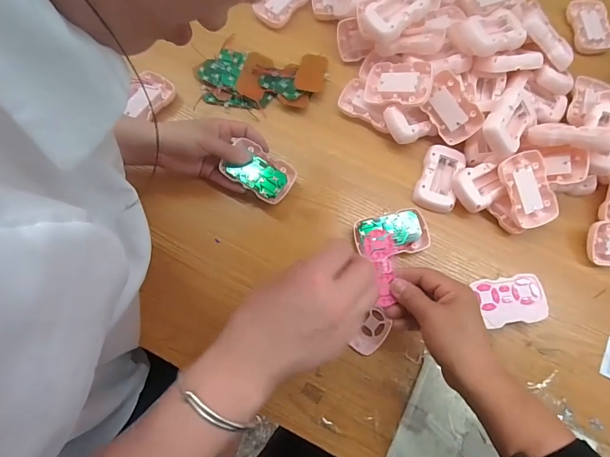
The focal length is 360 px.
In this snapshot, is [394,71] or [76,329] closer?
[76,329]

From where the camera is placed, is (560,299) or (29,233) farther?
(560,299)

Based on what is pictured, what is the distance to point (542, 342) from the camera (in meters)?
0.42

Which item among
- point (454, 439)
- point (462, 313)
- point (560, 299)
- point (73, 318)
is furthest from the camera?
point (560, 299)

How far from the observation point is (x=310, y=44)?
0.54 metres

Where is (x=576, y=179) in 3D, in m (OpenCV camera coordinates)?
(0.334, -0.060, 0.414)

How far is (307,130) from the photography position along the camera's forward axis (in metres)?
0.51

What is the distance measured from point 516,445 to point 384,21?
47.4 centimetres

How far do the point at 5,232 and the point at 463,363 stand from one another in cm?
30.0

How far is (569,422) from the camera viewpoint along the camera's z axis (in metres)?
0.40

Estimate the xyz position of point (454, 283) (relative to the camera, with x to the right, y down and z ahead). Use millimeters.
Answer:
(141, 52, 330)

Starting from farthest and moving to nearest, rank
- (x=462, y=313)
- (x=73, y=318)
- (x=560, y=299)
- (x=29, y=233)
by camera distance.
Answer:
1. (x=560, y=299)
2. (x=462, y=313)
3. (x=73, y=318)
4. (x=29, y=233)

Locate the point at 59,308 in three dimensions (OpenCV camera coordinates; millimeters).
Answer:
(-85, 27, 133)

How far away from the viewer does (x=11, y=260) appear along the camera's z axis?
0.11 meters

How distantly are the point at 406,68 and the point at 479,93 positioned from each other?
121 mm

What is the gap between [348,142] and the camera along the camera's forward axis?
0.50 meters

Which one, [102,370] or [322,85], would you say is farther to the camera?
[322,85]

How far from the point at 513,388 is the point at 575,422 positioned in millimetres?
219

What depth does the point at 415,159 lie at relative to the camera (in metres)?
0.49

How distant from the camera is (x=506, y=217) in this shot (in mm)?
448

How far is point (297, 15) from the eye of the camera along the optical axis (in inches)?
21.65

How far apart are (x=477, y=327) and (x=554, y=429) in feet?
0.28

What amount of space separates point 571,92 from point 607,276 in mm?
261
